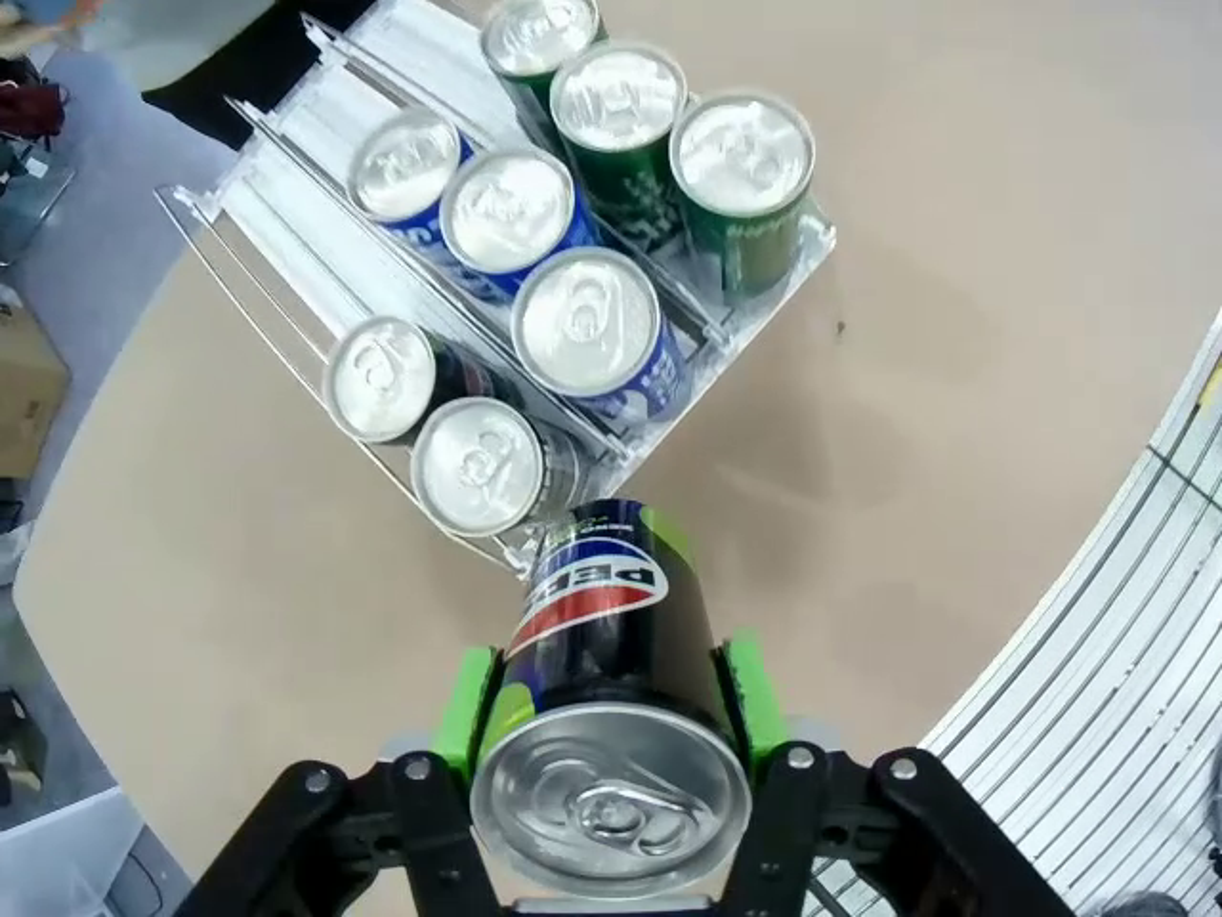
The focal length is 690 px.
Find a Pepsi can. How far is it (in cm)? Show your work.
Location: (516, 209)
Endpoints: (455, 254), (570, 175)
Size in pixels = √((570 − 455)² + (254 − 175)²) = 140 px
Physical size ≈ 5.2 cm
Distance = focal length × physical size ÷ size in pixels = 690 × 5.2 ÷ 140 = 25.6 cm
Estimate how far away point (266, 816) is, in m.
0.09
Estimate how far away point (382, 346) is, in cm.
26.5
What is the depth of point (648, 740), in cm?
10.5
